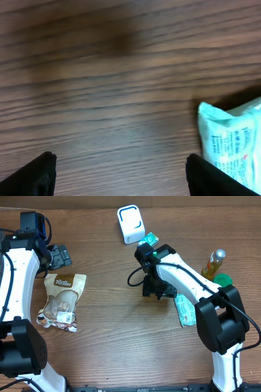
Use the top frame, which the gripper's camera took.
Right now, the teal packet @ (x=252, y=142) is 8.9 centimetres from the gripper tips.
